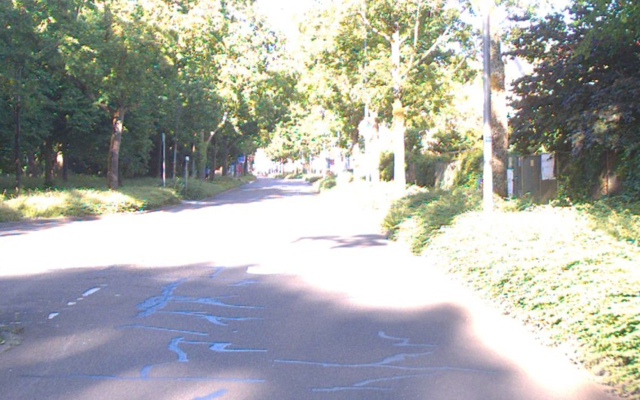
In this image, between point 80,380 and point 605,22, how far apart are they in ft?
73.4

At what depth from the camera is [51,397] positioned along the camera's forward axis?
24.3 feet

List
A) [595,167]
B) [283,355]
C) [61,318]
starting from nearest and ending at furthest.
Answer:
1. [283,355]
2. [61,318]
3. [595,167]

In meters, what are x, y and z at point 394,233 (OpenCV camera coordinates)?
(1.68, 0.71, 25.66)

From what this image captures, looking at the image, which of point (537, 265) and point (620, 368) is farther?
point (537, 265)

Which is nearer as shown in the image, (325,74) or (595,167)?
(595,167)

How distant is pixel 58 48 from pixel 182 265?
34.6 metres

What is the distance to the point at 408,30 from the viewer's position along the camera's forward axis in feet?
136

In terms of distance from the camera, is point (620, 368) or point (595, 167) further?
point (595, 167)

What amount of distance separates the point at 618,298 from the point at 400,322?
2893mm

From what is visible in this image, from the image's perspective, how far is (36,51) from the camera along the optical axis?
47.1 meters

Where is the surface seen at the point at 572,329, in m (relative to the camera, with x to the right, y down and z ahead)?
(2.21, 1.08, 9.98)

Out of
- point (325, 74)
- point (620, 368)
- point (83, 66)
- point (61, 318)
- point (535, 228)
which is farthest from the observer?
point (325, 74)

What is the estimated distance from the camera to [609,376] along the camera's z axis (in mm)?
8488

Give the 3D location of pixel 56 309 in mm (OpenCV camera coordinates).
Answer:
(-2796, 1100, 11906)

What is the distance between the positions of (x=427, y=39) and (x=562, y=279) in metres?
38.7

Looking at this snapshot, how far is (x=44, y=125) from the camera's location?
61615mm

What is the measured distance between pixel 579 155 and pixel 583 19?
4.28 meters

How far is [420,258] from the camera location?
18.7 metres

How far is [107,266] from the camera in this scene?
16.8 m

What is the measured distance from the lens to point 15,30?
4558 cm

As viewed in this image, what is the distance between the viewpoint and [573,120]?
96.4 feet

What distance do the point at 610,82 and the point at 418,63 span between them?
40.7ft
